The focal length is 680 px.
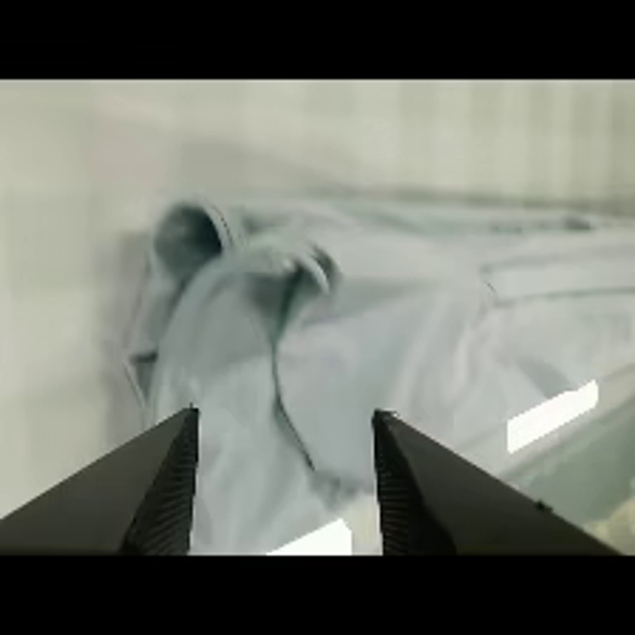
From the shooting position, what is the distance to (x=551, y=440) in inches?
23.27

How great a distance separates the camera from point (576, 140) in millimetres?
558

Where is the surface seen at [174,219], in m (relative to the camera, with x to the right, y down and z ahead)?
(-0.051, -0.046, 0.287)

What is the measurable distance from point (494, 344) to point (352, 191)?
0.178 meters

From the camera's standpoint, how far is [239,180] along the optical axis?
0.321 m

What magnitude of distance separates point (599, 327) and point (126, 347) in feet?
1.545

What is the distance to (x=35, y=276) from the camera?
25.9 centimetres

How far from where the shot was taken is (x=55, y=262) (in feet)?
0.866

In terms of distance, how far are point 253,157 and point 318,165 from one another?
44mm

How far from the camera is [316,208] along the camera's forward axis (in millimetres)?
350

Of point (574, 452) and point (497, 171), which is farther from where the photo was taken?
point (574, 452)

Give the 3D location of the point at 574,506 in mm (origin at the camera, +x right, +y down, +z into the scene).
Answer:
(262, 168, 642)

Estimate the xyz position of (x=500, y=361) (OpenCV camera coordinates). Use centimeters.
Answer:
(14.9, 2.4, 49.7)

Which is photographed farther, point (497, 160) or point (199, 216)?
point (497, 160)

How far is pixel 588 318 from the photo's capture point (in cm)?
59.4

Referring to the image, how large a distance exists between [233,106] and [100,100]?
2.65 inches

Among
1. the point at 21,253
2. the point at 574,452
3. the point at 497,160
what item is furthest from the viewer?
the point at 574,452

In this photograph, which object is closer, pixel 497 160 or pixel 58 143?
pixel 58 143

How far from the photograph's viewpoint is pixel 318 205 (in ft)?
1.160

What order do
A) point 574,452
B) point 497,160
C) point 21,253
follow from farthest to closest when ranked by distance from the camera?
point 574,452
point 497,160
point 21,253

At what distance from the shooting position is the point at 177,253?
11.55 inches

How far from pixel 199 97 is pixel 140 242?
71mm

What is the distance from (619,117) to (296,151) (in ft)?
1.340
